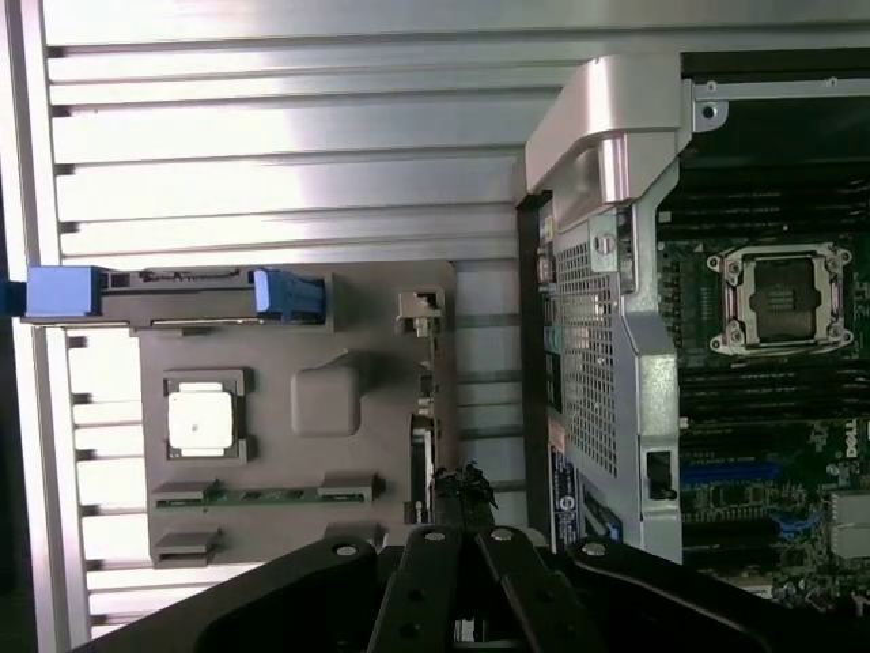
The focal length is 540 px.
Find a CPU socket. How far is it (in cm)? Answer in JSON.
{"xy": [780, 289], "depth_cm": 36.2}
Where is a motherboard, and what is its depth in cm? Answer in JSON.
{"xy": [766, 259], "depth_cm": 35.9}
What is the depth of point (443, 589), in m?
0.086
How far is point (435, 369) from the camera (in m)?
0.299
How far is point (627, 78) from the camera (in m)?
0.208
